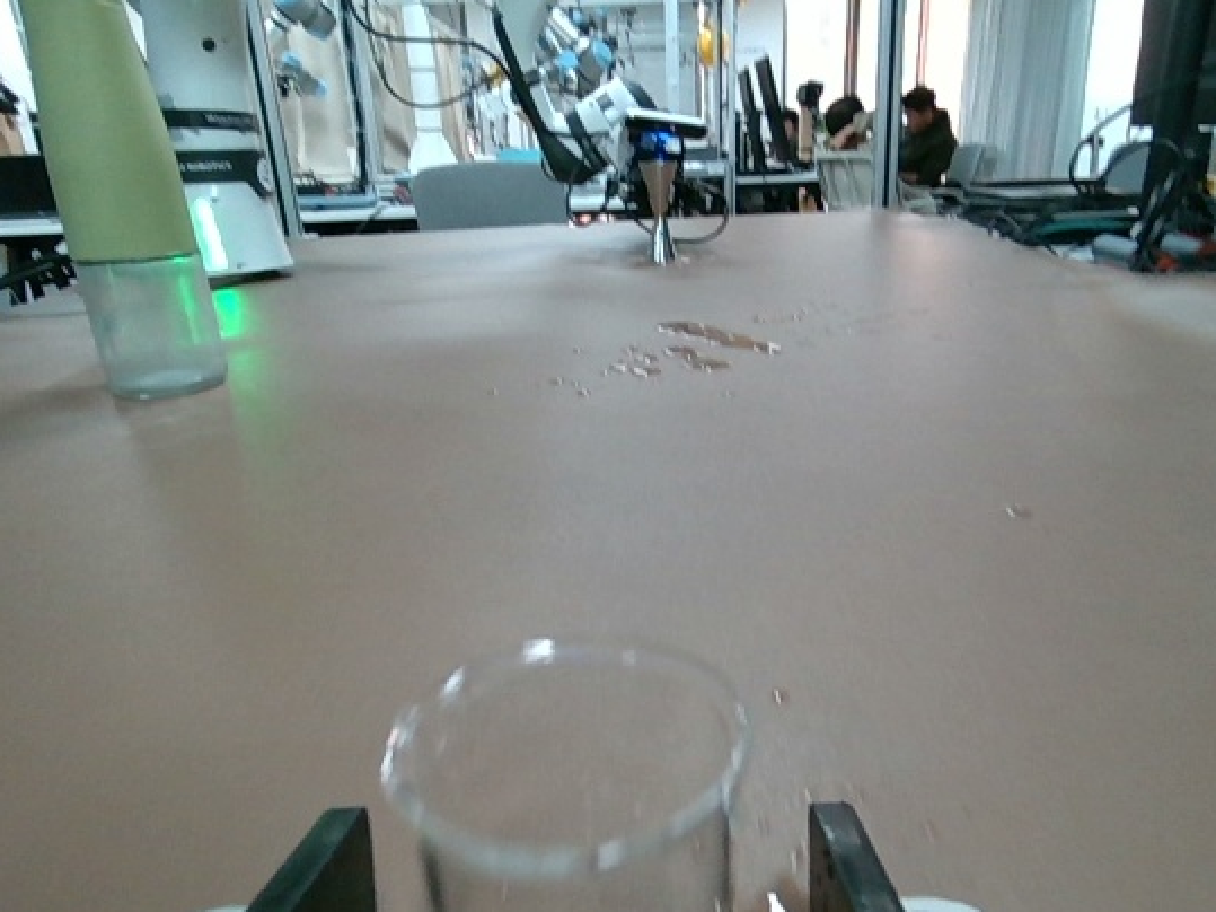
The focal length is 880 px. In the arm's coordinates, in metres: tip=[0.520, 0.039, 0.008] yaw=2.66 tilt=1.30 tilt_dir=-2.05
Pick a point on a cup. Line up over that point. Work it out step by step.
Cup: pixel (567, 831)
Going straight down, the gripper lands at: (595, 871)
Offset right in the image: about -0.007 m
Offset up in the image: about 0.018 m
Image right, in the arm's axes = (cos(yaw), sin(yaw)) = (cos(2.66), sin(2.66)) = (-0.886, 0.463)
Image up, in the arm's axes = (-sin(yaw), cos(yaw)) = (-0.463, -0.886)
Move = offset right * image right + offset up * image up = -0.007 * (-0.886, 0.463) + 0.018 * (-0.463, -0.886) = (-0.002, -0.019) m
Target = tip + move = (0.520, 0.039) + (-0.002, -0.019) = (0.518, 0.020) m
Length of the move = sqrt((-0.002)^2 + (-0.019)^2) = 0.019 m
Lined up before moving (within 0.02 m)? 0.019 < 0.02, so yes
